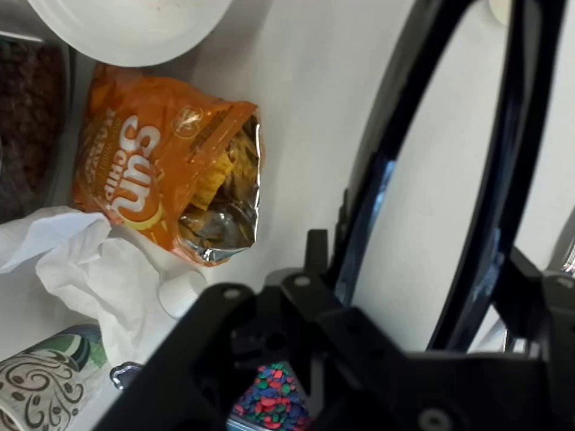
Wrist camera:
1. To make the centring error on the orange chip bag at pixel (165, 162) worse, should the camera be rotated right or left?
right
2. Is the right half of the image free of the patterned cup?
yes
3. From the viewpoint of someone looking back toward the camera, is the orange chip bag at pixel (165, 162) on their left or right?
right
